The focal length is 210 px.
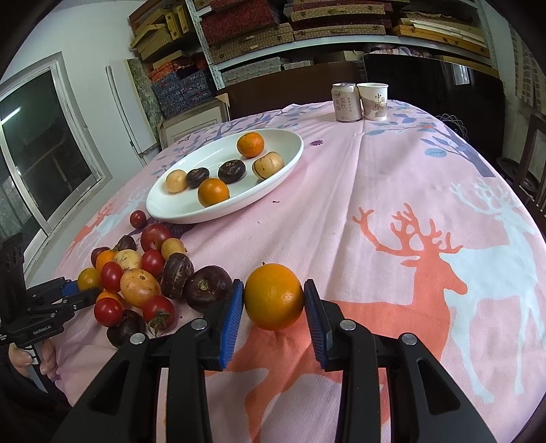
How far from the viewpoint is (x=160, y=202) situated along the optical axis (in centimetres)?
29.6

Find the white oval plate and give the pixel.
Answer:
(290, 150)

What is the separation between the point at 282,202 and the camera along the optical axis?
24.1cm

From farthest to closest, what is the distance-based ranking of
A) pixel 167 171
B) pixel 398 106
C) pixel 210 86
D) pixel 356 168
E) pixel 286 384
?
pixel 210 86
pixel 398 106
pixel 167 171
pixel 356 168
pixel 286 384

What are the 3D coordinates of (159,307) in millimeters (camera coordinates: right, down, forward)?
(-93, 61, 144)

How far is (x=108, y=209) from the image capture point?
0.413 metres

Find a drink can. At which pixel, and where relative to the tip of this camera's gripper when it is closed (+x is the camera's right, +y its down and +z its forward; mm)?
(346,102), offset (158, -322, 249)

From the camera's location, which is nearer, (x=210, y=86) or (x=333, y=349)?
(x=333, y=349)

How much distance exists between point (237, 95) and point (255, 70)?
0.208 m

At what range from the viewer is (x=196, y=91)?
4.000 ft

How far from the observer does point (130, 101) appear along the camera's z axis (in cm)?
107.7

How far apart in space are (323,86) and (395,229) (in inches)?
45.90

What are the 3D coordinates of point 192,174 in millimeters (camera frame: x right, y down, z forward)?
(-131, -93, 309)

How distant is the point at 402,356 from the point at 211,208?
0.198 metres

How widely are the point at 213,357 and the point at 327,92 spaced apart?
4.240ft

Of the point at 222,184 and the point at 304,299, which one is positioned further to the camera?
the point at 222,184

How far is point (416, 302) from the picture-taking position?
0.114m

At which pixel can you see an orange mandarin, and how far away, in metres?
(274, 296), 0.106 metres

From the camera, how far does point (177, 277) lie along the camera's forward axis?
0.155 meters

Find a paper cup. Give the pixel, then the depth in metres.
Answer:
(374,101), 0.349 metres

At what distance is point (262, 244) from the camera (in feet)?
0.652
